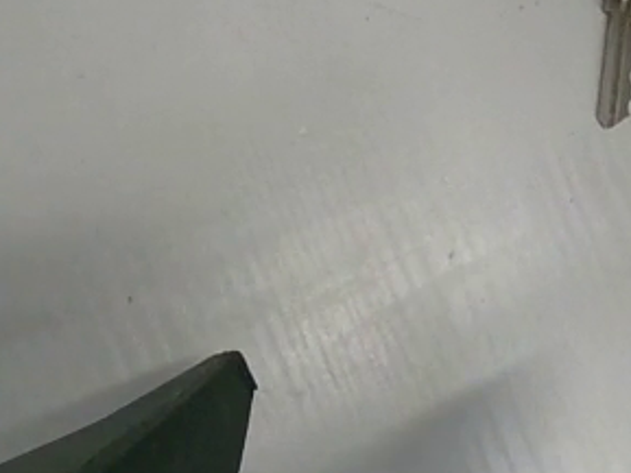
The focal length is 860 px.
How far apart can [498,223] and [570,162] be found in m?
0.024

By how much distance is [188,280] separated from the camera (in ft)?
0.580

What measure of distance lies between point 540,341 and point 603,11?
81 mm

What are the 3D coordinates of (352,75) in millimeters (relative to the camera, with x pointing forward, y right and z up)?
(188, 9, 35)

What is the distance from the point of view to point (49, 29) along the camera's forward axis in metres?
0.179

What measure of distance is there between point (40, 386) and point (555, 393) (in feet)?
0.348

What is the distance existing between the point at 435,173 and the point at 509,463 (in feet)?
0.217

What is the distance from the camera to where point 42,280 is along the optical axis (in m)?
0.173

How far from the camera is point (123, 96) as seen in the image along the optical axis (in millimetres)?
179

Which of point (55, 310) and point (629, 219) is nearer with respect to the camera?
point (55, 310)

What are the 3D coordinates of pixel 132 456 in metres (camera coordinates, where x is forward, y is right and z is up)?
(0.105, -0.021, -0.026)

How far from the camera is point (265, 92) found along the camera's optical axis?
0.604ft

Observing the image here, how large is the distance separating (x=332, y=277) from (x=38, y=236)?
57mm

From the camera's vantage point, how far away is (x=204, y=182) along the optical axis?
0.180m

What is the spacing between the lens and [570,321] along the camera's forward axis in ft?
0.620

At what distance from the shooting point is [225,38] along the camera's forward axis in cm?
18.4

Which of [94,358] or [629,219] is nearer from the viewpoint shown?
[94,358]

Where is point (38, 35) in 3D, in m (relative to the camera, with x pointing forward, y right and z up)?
(0.178, -0.052, 0.039)

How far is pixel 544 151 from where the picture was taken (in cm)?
19.3

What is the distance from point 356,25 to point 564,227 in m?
0.065
